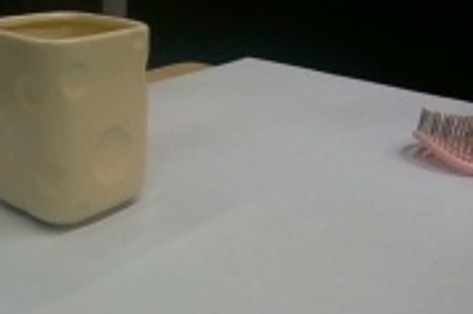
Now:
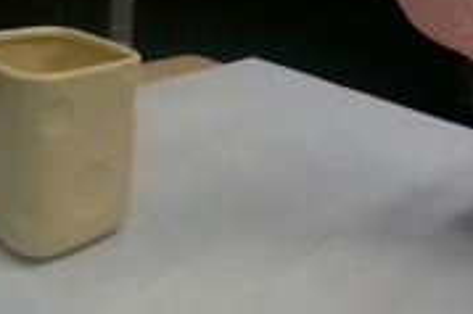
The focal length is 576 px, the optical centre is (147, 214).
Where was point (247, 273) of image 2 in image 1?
[264, 227]
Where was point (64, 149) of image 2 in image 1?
[84, 112]
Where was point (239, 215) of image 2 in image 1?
[250, 182]
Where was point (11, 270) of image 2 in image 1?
[37, 237]
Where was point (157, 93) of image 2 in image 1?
[157, 92]
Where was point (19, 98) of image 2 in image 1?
[40, 64]
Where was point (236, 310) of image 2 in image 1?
[257, 256]
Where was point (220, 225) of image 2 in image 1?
[234, 191]
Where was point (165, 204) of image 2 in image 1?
[179, 178]
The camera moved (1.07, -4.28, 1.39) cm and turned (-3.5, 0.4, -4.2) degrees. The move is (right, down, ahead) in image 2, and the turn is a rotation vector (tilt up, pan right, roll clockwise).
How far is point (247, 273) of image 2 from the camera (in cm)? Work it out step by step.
In image 1: (264, 227)
Lens distortion: small
With the camera's turn undone = (264, 227) rotated by (3.5, -0.4, 4.2) degrees = (260, 200)
Parallax in y = 200 - 273 = -73 px
Pixels from centre = 200 - 214 = -14 px
Depth = (focal length × move down - pixels from centre × move ahead) / parallax = (576 × (-4.28) - (-14) × 1.39) / (-73) = (-2465.28 - (-19.46)) / (-73) = -2445.82 / (-73) = 33.5 cm
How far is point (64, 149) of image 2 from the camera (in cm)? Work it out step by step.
In image 1: (84, 112)
Lens distortion: small
With the camera's turn undone = (84, 112) rotated by (3.5, -0.4, 4.2) degrees = (88, 71)
Parallax in y = 71 - 149 = -78 px
Pixels from centre = 71 - 214 = -143 px
Depth = (focal length × move down - pixels from centre × move ahead) / parallax = (576 × (-4.28) - (-143) × 1.39) / (-78) = (-2465.28 - (-198.77)) / (-78) = -2266.51 / (-78) = 29.1 cm
